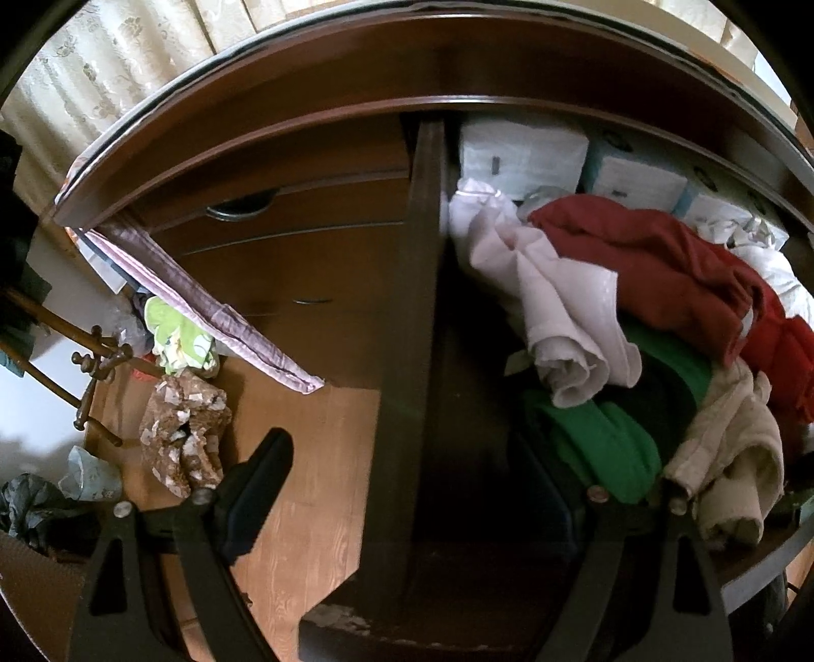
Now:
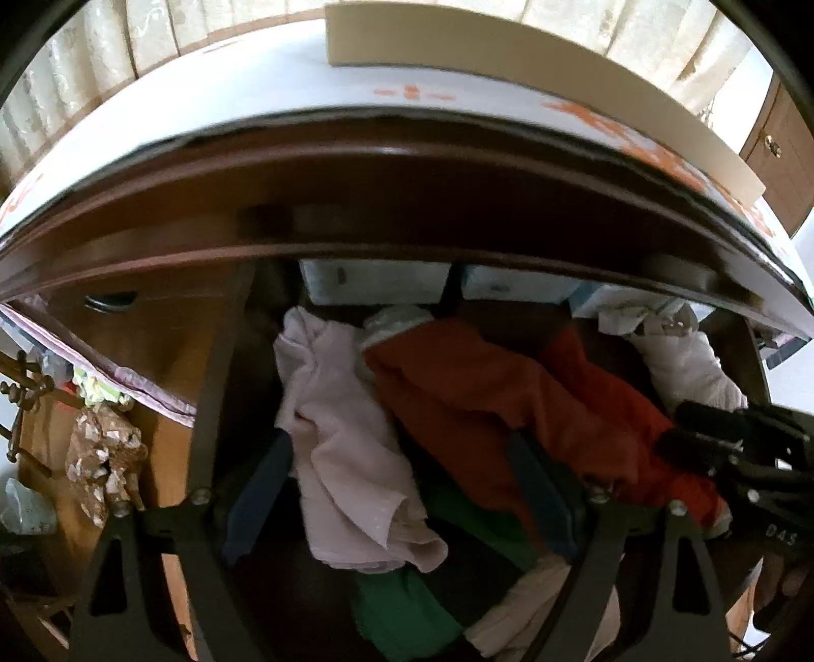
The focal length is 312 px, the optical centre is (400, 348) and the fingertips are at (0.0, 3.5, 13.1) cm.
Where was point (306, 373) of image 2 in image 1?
[495, 211]
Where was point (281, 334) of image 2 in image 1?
[460, 192]
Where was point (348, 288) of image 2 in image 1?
[500, 180]
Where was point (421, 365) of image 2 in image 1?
[585, 210]
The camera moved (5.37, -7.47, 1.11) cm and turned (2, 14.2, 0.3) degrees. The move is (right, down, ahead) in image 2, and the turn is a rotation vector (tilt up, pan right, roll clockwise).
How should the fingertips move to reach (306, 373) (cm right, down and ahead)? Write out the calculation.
Match in image 1: (495, 211)
Lens distortion: too large to triangulate
Depth by eye ≈ 14.5 cm
Right of the camera = (x − centre x) × depth ÷ focal length = (306 − 400) × 14.5 ÷ 312 = -4.4 cm
Down from the camera = (y − centre y) × depth ÷ focal length = (373 − 348) × 14.5 ÷ 312 = 1.2 cm
From the fingertips = (right, down, depth) − fingertips = (-4.4, 1.2, 14.5) − (0.0, 3.5, 13.1) = (-4.4, -2.3, 1.4) cm
Is that point where the fingertips would close? no
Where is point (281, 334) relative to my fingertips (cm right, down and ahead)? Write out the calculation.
Match in image 1: (460, 192)
Lens distortion: too large to triangulate
Depth by eye ≈ 16.1 cm
Right of the camera ≈ -6.5 cm
Down from the camera ≈ -0.8 cm
From the fingertips = (right, down, depth) − fingertips = (-6.5, -0.8, 16.1) − (0.0, 3.5, 13.1) = (-6.5, -4.3, 3.0) cm
Is that point where the fingertips would close? no
